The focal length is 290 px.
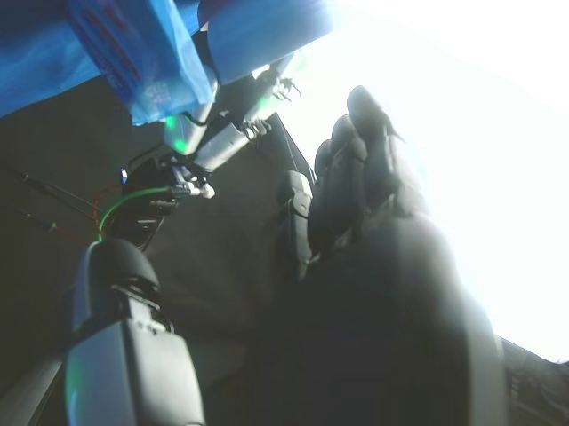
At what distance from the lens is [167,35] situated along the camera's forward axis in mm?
114
